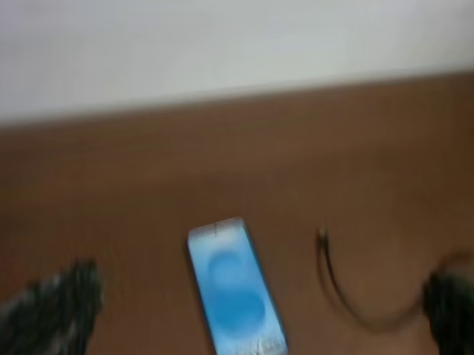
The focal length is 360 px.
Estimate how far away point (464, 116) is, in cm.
67.9
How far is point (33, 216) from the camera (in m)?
0.45
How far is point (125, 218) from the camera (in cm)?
46.3
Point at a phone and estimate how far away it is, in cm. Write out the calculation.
Pixel: (237, 300)
Edges: (203, 303), (266, 285)
Size in pixels = √((266 - 203)² + (303 - 285)²) = 66 px
Physical size ≈ 7.6 cm
Depth = focal length × physical size / size in pixels = 360 × 7.6 / 66 = 41.5 cm
